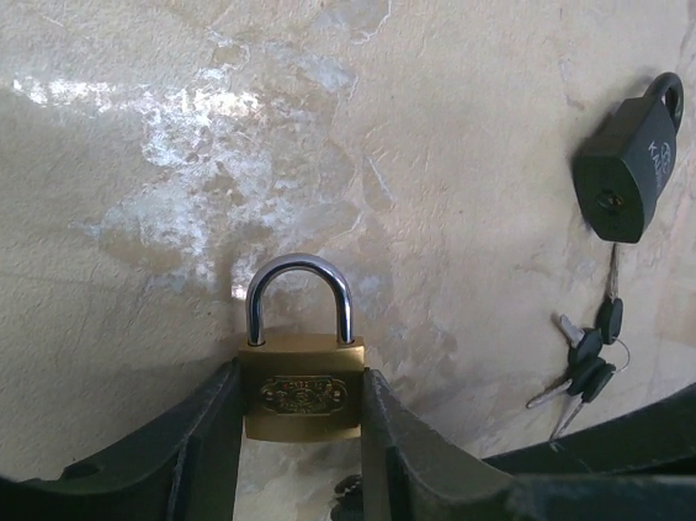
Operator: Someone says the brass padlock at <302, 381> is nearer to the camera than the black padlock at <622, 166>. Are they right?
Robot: yes
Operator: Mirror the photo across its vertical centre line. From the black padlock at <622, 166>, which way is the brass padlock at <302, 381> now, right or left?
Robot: right
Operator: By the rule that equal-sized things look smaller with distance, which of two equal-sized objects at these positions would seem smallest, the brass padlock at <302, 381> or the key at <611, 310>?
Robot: the key
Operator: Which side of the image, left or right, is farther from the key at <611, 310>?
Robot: left
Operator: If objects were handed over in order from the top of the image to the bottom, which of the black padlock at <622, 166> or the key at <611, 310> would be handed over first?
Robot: the black padlock
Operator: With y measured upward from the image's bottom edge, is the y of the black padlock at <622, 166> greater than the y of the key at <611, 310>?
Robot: yes
